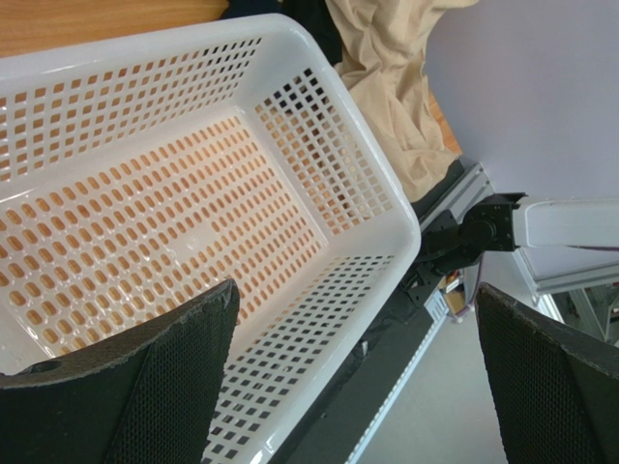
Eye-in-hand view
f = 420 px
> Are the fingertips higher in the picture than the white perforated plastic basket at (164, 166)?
No.
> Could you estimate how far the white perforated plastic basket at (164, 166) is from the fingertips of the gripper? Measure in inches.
About 11.3 inches.
